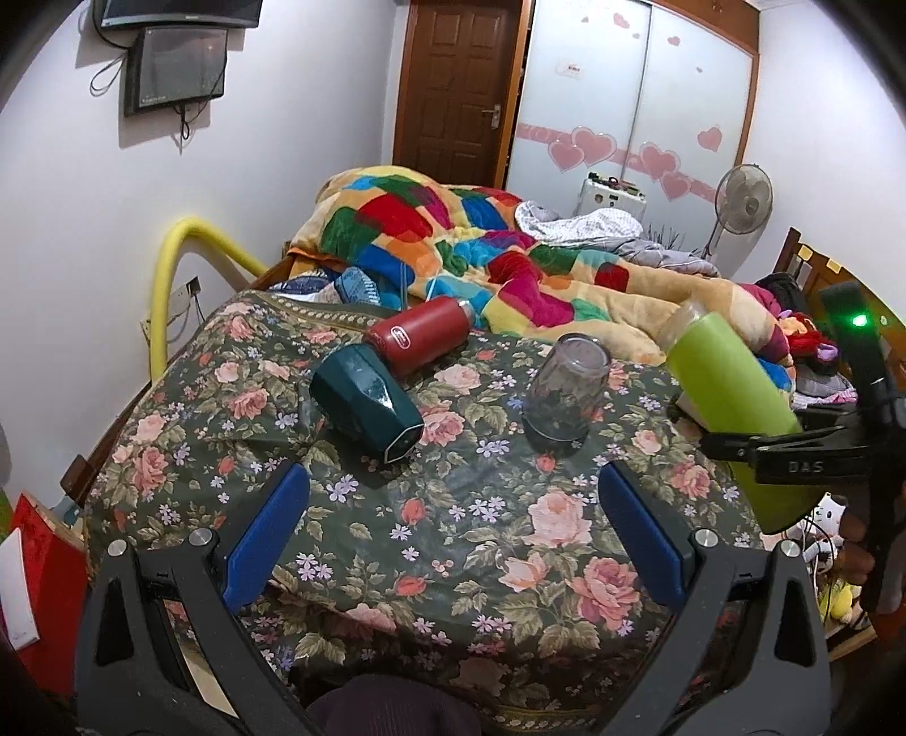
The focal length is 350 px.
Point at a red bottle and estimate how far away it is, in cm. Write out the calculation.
Position in the image: (423, 333)
Endpoints: (409, 309), (436, 358)
Apparent span = sqrt((436 - 409)^2 + (358 - 309)^2) = 56 px
Physical span: about 5.7 cm
Depth = focal length * physical span / apparent span = 350 * 5.7 / 56 = 35.6 cm
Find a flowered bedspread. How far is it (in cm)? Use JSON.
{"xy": [470, 568], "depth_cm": 22.3}
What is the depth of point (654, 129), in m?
1.485
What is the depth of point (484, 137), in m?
2.247
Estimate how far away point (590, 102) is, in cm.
150.3
